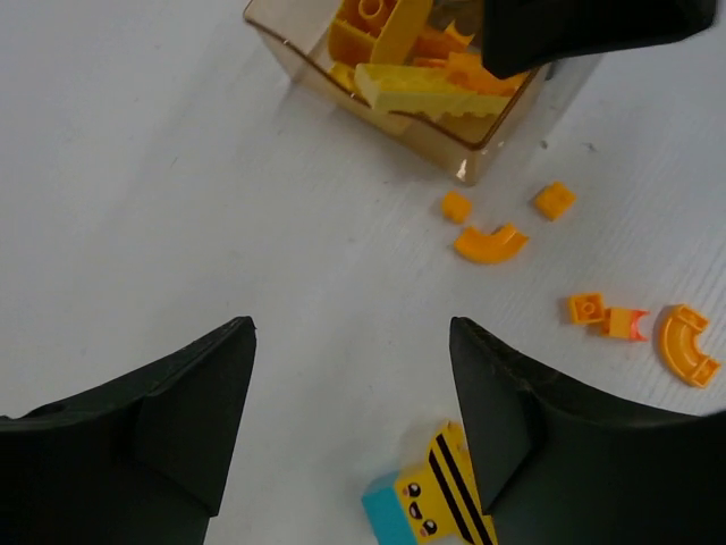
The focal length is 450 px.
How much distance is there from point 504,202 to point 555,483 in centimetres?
21.9

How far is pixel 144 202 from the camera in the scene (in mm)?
320

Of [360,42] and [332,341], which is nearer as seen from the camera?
[360,42]

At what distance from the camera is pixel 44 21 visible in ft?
1.195

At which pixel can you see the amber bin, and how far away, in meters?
(442,141), 0.223 meters

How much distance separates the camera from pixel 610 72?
0.266 meters

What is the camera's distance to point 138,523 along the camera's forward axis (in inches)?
3.12

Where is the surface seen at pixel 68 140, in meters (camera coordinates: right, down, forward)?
(-0.232, -0.108, 0.342)

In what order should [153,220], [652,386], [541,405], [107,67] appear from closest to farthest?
1. [541,405]
2. [652,386]
3. [153,220]
4. [107,67]

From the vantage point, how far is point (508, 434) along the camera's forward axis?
0.302 ft

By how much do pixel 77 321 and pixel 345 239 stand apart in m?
0.205

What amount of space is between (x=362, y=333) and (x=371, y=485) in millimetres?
87

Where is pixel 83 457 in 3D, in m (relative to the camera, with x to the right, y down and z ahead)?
(-0.041, 0.026, 0.063)

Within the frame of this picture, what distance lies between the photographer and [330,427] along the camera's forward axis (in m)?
0.269

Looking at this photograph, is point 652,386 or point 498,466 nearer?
point 498,466

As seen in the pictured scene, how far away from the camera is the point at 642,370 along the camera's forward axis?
23.9 cm

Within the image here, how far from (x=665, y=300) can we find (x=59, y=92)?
0.453 metres

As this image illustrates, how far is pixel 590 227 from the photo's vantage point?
0.838 ft
